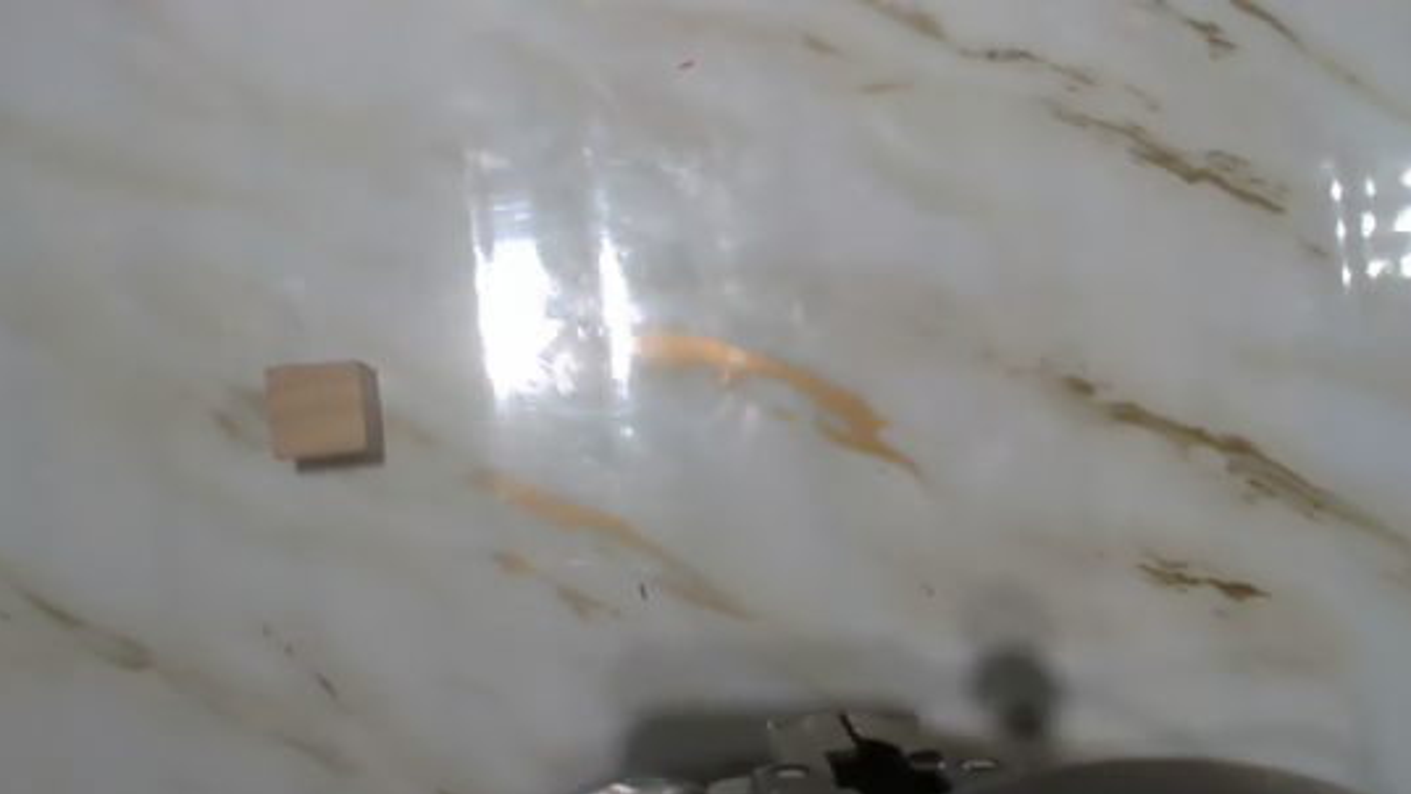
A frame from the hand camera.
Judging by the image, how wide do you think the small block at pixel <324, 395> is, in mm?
34 millimetres
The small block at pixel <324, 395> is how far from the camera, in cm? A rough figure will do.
38 centimetres
